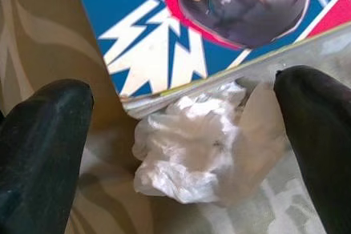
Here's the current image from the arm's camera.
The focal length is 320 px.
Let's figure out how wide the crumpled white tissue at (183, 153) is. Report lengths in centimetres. 4.6 cm
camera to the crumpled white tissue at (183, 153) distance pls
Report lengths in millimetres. 96 mm
